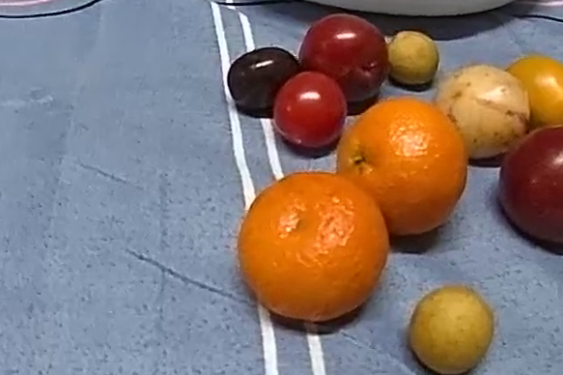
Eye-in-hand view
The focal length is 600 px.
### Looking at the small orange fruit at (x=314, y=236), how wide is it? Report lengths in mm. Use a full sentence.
Width-wise, the small orange fruit at (x=314, y=236) comes in at 42 millimeters.

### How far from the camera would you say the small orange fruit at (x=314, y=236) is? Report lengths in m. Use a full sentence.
From the viewpoint of this photo, the small orange fruit at (x=314, y=236) is 0.161 meters away.

